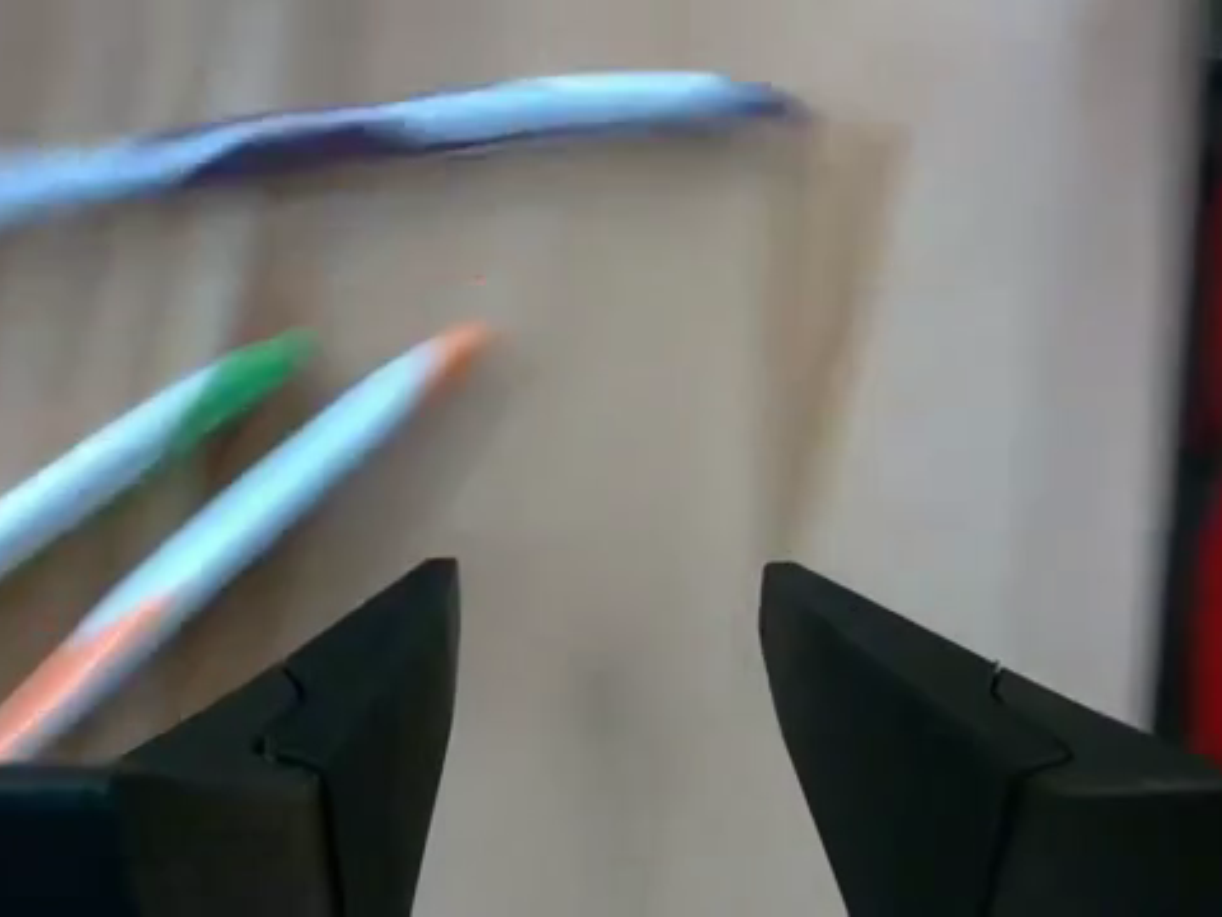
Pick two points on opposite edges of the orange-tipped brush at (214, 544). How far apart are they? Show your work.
Physical span ≈ 1.2 cm
Opposite edges: (192, 519), (241, 574)
Span in pixels = √((241 − 192)² + (574 − 519)²) = 74 px
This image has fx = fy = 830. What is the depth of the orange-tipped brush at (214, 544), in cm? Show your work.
Distance from the camera = focal length × physical span ÷ span in pixels = 830 × 1.2 ÷ 74 = 13.5 cm
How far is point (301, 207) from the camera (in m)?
0.150
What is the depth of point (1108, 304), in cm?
21.4
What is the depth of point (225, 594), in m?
0.139
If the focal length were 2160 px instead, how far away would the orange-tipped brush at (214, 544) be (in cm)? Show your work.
Distance from the camera = focal length × physical span ÷ span in pixels = 2160 × 1.2 ÷ 74 = 35.0 cm
